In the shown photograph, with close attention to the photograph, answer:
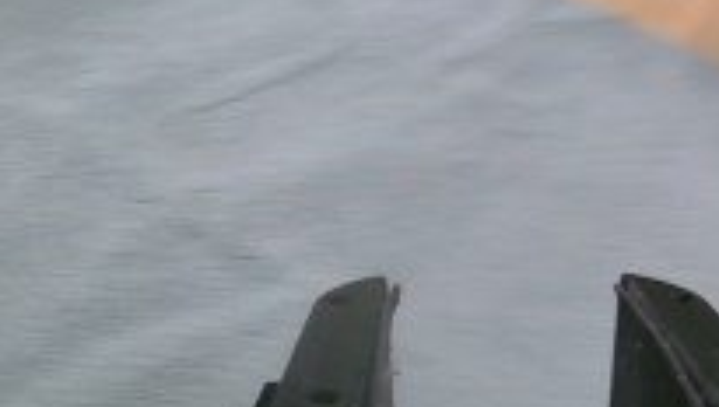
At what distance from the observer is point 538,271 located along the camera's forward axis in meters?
0.25

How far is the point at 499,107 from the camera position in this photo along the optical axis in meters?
0.32

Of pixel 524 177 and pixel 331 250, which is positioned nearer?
pixel 331 250

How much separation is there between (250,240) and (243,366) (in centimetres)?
4.8

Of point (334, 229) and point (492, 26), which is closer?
point (334, 229)

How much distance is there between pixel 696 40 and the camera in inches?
15.39

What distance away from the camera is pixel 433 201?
269 millimetres

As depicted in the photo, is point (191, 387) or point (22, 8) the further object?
point (22, 8)

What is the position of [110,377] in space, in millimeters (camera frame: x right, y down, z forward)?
(-64, 45, 199)

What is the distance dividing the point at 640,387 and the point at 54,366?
0.16m

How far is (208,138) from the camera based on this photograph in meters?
0.27

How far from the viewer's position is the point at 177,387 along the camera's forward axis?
0.655 feet

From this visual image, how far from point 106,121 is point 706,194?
0.23 metres

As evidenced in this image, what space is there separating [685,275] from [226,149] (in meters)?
0.17

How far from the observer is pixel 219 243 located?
23.9cm

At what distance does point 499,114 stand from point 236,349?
15.8 cm

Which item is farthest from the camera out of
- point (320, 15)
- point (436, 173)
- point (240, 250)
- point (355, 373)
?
point (320, 15)

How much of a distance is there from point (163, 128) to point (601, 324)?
0.16 metres

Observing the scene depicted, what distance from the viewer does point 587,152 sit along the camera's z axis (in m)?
0.30

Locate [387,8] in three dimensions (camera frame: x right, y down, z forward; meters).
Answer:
(0.014, -0.088, 0.361)

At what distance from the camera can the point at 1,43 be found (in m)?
0.29

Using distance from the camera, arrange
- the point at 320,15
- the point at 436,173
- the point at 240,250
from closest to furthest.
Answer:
the point at 240,250, the point at 436,173, the point at 320,15

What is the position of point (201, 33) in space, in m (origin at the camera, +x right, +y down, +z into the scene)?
(-0.062, -0.067, 0.321)
